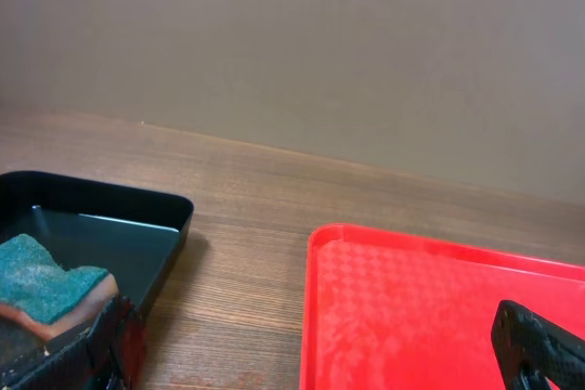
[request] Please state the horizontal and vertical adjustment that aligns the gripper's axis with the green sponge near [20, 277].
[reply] left: 21.0 centimeters and down: 8.8 centimeters
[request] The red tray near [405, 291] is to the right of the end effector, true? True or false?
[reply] true
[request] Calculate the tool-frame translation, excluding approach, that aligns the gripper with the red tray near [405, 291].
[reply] right: 9.0 centimeters and down: 17.6 centimeters
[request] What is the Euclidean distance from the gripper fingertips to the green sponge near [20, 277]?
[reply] roughly 25.9 centimeters
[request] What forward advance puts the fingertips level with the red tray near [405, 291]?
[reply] roughly 21.1 centimeters
